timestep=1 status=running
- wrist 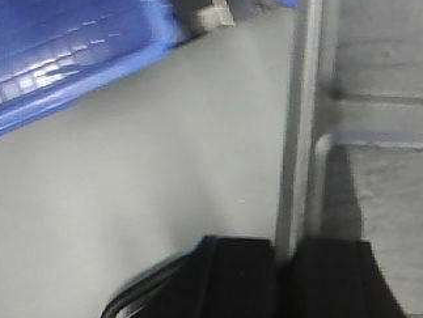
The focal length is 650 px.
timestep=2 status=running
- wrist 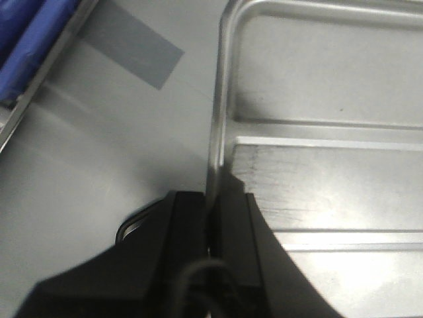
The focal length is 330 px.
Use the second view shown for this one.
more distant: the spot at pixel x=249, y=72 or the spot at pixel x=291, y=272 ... The spot at pixel x=249, y=72.
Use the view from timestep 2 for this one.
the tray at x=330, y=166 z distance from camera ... 7.5 in.
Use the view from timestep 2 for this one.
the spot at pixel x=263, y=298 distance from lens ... 2.5 in.
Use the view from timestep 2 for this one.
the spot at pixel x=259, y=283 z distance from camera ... 2.7 in.
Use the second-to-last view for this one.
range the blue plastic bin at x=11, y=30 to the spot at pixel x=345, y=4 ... 35.7 in.
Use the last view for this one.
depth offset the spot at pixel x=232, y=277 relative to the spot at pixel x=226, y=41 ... -3.8 in.
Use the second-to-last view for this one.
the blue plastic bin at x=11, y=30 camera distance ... 38.3 in.
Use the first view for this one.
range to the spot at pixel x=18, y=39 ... 38.6 in.
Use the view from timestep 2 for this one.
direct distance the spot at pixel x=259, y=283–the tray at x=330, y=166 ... 5.5 in.
